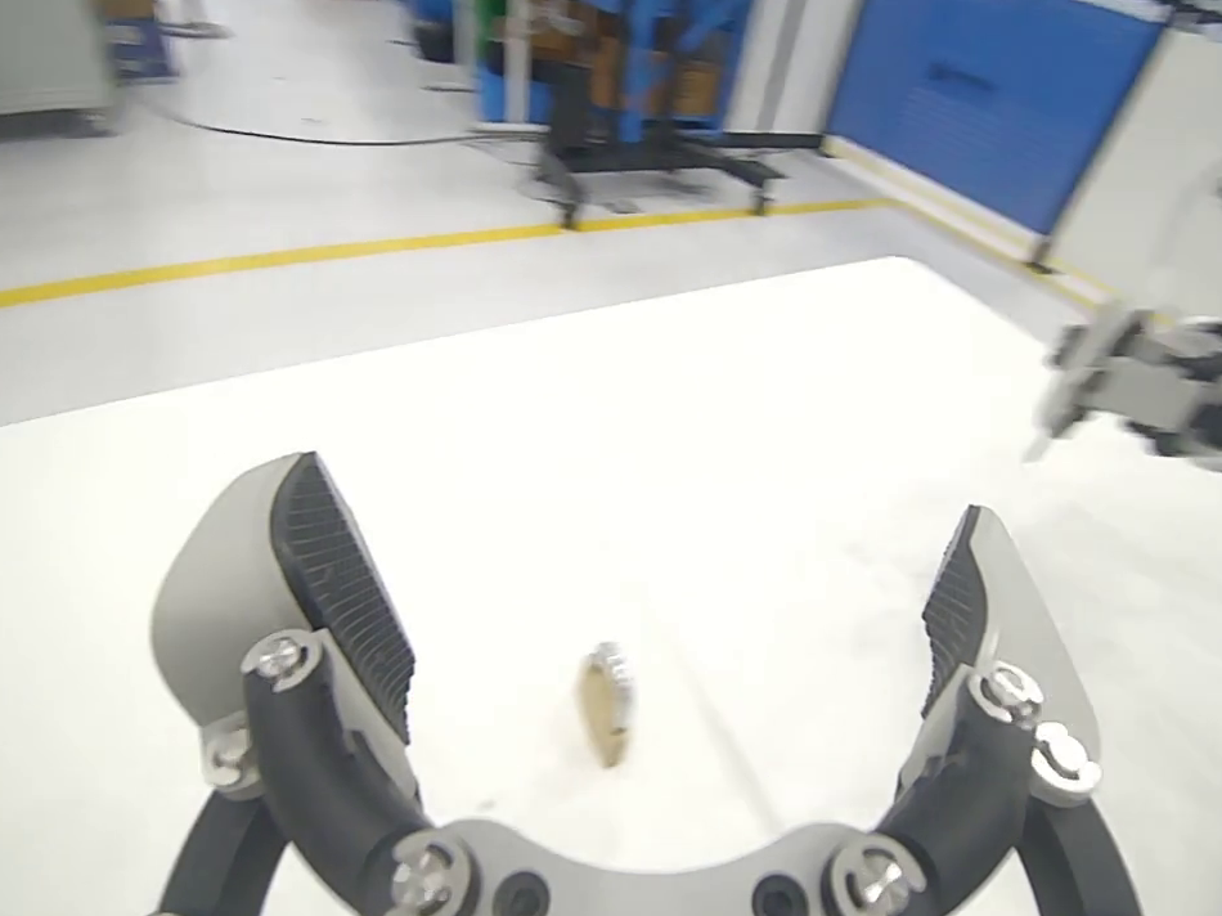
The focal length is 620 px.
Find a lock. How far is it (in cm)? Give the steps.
Location: (607, 703)
Endpoints: (593, 651), (621, 762)
Size in the image = sqrt((621 - 593)^2 + (762 - 651)^2) = 114 px
Physical size ≈ 5.4 cm
Depth = focal length * physical size / size in the image = 620 * 5.4 / 114 = 29.4 cm
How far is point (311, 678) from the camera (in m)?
0.077
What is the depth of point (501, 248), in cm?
204.3
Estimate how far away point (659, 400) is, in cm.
49.2
